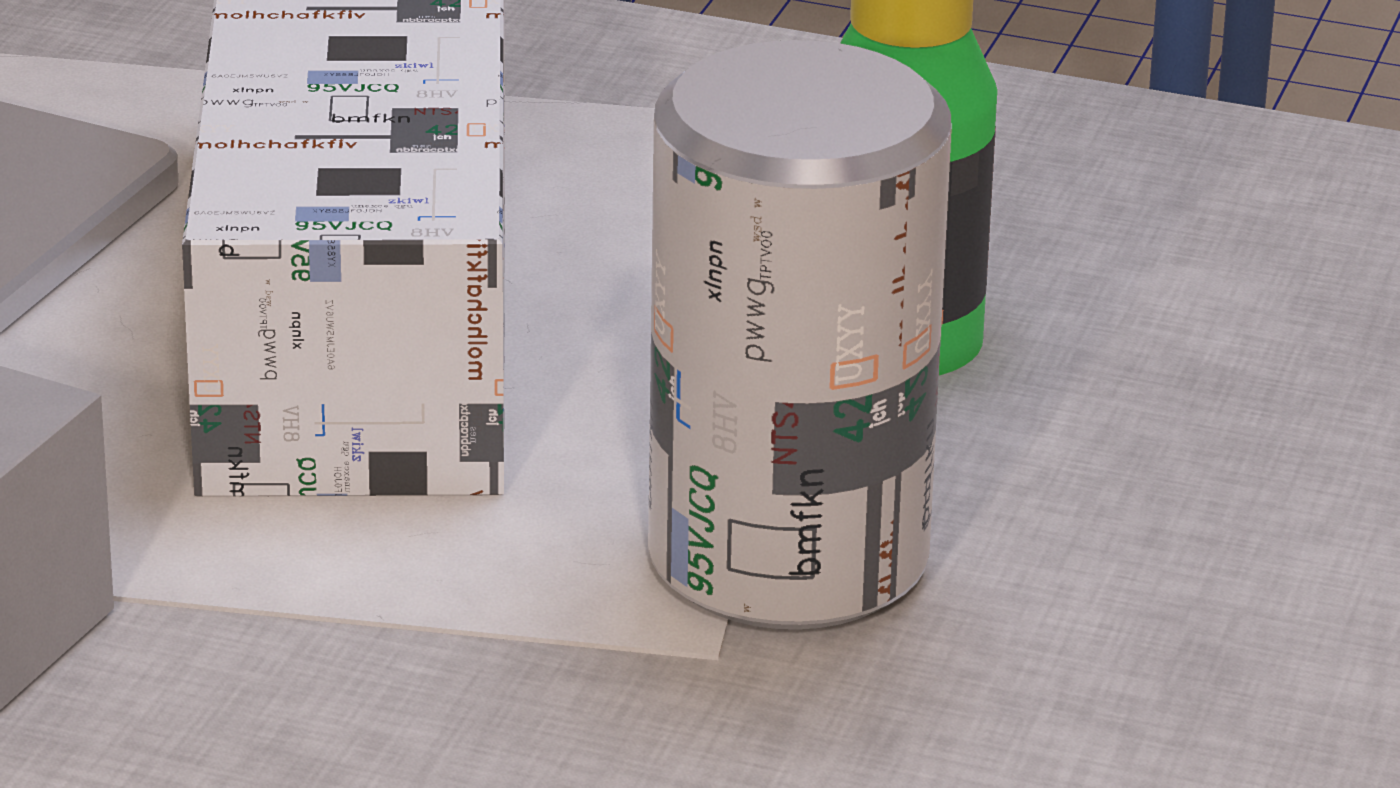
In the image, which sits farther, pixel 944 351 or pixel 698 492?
pixel 944 351

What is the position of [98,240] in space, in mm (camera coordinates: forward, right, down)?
(1168, -157, -40)

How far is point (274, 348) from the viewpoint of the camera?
3.444ft

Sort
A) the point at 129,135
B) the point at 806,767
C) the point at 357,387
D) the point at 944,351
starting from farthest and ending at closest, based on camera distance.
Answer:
1. the point at 129,135
2. the point at 944,351
3. the point at 357,387
4. the point at 806,767

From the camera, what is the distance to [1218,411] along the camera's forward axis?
3.661ft

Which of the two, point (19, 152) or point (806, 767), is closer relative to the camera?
point (806, 767)

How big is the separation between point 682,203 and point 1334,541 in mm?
193

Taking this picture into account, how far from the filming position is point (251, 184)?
1059 mm

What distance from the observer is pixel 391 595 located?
103.6 centimetres

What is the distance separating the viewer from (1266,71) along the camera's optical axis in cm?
257.8

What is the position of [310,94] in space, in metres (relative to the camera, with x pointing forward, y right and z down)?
(1.100, -0.096, -0.074)

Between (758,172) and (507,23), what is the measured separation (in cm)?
34.5

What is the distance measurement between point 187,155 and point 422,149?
6.40 inches

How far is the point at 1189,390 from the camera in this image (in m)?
1.125

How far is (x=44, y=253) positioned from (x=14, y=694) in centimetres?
18.4

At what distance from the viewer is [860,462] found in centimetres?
100.2

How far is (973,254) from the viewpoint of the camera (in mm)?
1118
